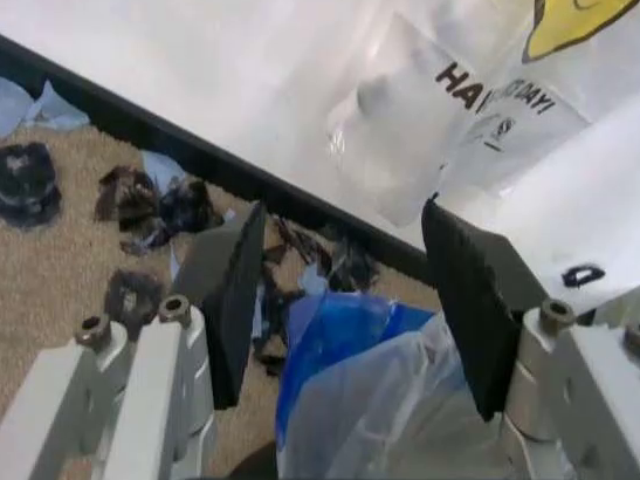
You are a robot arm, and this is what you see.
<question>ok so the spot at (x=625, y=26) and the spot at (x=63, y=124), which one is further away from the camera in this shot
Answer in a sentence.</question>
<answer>It's the spot at (x=63, y=124).</answer>
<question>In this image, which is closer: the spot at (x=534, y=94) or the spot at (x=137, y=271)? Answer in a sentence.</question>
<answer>Pretty sure it's the spot at (x=534, y=94).</answer>
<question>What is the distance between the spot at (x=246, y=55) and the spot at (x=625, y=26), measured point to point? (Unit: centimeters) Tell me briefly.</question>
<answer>Just about 33.2 centimeters.</answer>
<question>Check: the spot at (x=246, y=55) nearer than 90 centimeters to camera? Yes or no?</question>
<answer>yes</answer>
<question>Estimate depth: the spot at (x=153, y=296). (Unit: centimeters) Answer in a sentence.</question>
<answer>The spot at (x=153, y=296) sits about 40.9 centimeters away.</answer>
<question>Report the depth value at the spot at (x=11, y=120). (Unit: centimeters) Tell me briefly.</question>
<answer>Roughly 39.3 centimeters from the viewpoint.</answer>
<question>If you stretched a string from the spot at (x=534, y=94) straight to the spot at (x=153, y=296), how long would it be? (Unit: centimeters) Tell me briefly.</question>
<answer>Just about 40.9 centimeters.</answer>
